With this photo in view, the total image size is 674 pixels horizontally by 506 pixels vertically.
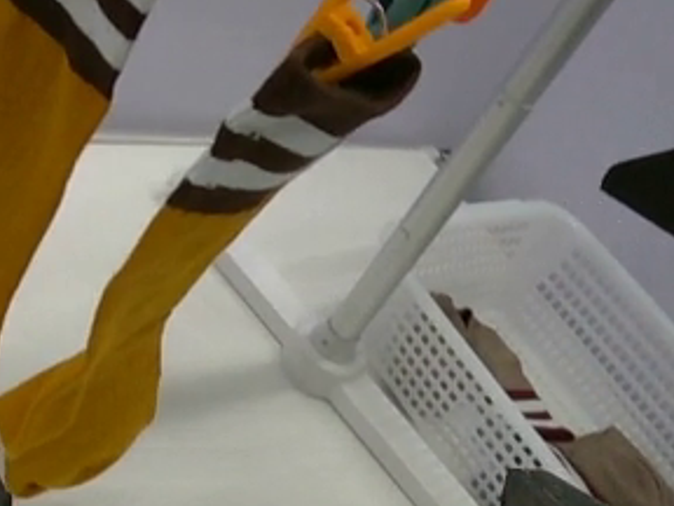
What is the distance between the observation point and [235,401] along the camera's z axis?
61.0 centimetres

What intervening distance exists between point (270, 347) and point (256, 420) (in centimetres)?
7.2

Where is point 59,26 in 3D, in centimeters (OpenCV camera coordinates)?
(-8.4, -6.8, 28.4)

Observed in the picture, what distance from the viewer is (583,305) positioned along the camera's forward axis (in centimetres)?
81.6

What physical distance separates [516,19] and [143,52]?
0.389m

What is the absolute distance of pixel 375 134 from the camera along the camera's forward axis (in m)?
0.960

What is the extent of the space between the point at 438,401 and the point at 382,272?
0.345 ft

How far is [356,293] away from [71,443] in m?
0.283

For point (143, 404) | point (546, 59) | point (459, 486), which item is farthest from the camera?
point (459, 486)

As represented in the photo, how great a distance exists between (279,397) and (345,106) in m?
0.397

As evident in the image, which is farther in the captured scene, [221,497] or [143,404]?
[221,497]

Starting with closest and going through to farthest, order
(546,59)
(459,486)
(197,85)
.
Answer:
(546,59) → (459,486) → (197,85)

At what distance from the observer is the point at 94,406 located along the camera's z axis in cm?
35.7

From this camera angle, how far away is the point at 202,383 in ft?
1.993

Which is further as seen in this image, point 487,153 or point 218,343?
point 218,343

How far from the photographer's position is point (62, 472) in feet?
1.269

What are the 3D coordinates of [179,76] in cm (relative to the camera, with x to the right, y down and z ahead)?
(-13.0, -14.2, 76.7)

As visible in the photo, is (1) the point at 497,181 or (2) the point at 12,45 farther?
(1) the point at 497,181

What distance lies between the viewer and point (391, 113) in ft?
3.114

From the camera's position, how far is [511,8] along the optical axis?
0.916 m

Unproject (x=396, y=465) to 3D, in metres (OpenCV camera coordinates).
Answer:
(0.042, 0.148, 0.630)

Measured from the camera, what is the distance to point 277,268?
2.422 ft

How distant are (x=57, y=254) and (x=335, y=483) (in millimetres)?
247
